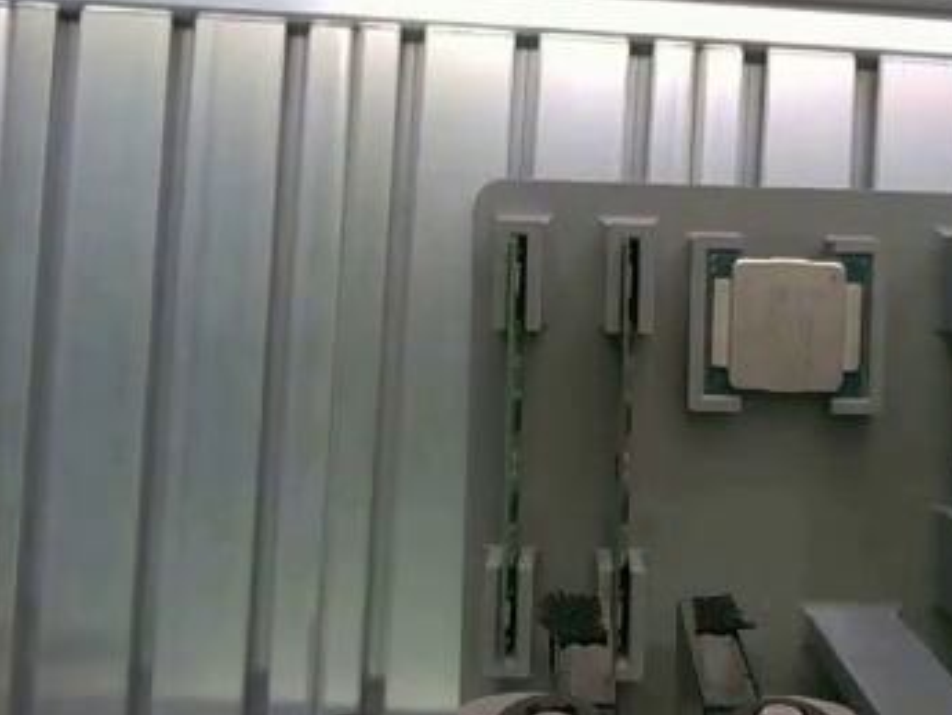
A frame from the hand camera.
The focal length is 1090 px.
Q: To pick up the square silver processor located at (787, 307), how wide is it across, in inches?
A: 1.7 in.
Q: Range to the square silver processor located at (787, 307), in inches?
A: 14.0 in.
